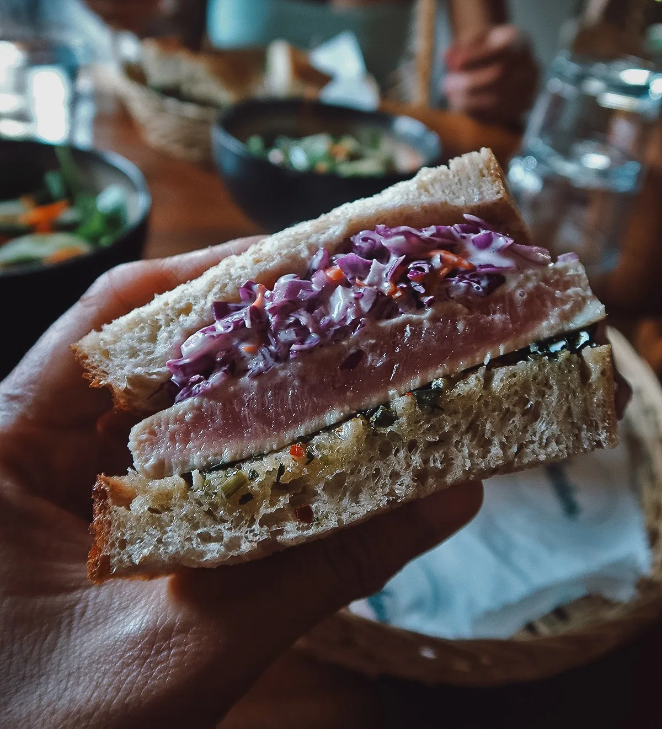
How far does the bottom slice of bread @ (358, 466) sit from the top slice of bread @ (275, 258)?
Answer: 51 millimeters
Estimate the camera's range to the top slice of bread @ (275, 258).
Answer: 194 millimeters
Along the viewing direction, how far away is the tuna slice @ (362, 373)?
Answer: 187 millimeters
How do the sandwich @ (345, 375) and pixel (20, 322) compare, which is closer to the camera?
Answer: The sandwich @ (345, 375)
